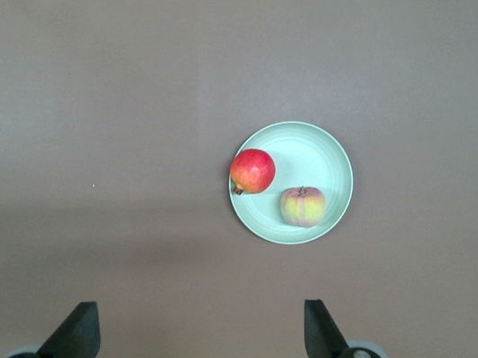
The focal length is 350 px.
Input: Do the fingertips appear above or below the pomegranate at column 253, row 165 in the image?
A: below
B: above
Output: A: below
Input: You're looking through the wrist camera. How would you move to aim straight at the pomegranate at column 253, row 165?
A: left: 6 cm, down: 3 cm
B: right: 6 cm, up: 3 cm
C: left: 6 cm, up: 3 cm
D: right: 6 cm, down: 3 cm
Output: B: right: 6 cm, up: 3 cm
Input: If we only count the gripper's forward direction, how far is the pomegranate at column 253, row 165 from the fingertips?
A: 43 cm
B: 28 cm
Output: A: 43 cm
